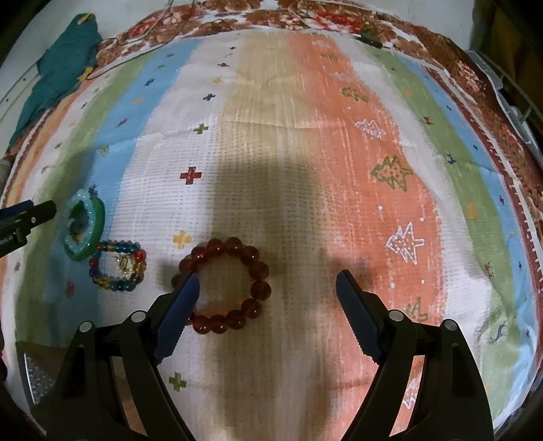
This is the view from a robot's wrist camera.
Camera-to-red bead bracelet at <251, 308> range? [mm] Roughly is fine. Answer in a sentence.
The z-distance from the camera to the red bead bracelet at <251, 308> is 125 mm.

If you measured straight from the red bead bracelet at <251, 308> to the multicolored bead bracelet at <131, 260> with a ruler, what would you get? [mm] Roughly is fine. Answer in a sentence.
The direct distance between the red bead bracelet at <251, 308> and the multicolored bead bracelet at <131, 260> works out to 109 mm.

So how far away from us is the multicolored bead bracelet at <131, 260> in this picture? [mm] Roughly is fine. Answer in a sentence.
The image puts the multicolored bead bracelet at <131, 260> at a depth of 144 mm.

